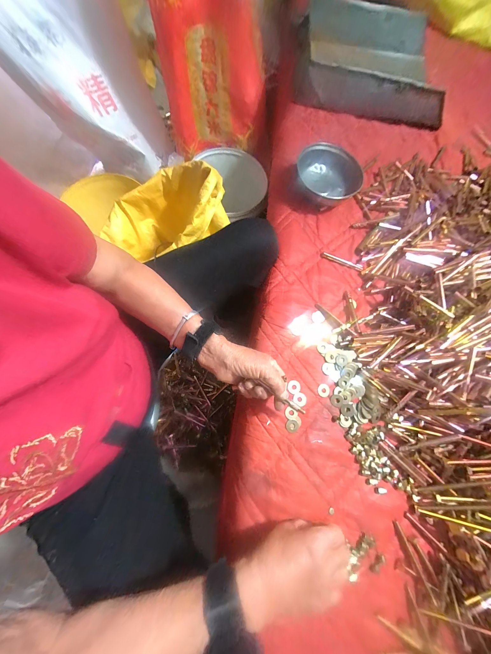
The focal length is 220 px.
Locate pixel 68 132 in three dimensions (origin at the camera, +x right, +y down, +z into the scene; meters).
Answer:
(-0.606, -0.665, 0.763)

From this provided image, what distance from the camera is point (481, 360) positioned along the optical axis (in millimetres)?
363

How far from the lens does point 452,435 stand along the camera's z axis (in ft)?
1.170

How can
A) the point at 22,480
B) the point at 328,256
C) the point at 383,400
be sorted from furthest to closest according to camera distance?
the point at 328,256, the point at 383,400, the point at 22,480

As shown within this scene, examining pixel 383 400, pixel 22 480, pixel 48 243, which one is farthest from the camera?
pixel 383 400

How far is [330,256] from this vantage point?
47.2 centimetres

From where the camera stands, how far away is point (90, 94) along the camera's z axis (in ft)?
2.229

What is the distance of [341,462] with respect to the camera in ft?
1.208

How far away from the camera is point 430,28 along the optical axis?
59.3cm

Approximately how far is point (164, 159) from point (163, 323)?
2.738 ft

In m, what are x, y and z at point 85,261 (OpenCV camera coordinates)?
(-0.191, -0.079, 0.265)

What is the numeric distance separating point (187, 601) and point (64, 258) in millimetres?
377

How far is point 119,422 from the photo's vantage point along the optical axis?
0.318 m

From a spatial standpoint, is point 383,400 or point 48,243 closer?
point 48,243

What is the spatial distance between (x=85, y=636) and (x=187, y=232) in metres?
0.573

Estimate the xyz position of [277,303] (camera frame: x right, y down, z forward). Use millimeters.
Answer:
(61, -44, 425)

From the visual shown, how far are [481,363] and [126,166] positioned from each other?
1.194 metres

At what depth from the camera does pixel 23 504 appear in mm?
202

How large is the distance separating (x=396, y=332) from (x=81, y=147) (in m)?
1.668

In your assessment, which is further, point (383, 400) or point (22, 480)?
point (383, 400)

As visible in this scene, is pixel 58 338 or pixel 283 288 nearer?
pixel 58 338

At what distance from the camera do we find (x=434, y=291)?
0.409 metres

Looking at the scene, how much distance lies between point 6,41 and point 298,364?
1057 millimetres
